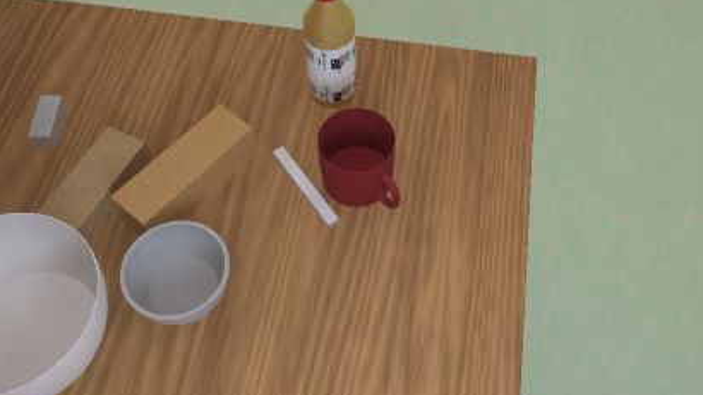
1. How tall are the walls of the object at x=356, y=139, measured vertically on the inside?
0.080 meters
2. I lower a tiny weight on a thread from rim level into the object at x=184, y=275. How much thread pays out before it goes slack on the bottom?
0.052 meters
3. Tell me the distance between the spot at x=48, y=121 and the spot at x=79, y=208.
0.151 meters
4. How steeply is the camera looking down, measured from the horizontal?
60°
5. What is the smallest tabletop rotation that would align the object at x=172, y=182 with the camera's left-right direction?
49°
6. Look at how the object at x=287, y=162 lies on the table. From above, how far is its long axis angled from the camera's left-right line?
56°
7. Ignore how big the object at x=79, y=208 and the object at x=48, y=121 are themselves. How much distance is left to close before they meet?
0.062 meters
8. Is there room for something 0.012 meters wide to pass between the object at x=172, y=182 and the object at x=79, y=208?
yes
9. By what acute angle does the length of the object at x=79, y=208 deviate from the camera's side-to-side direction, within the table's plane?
64°
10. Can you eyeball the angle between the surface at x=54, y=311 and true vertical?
90°
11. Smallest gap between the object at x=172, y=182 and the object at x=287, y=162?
0.022 meters
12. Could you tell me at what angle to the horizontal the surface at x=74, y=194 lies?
0°
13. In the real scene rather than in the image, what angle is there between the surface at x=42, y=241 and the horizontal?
77°
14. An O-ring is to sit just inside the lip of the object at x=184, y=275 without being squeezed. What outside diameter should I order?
0.111 meters
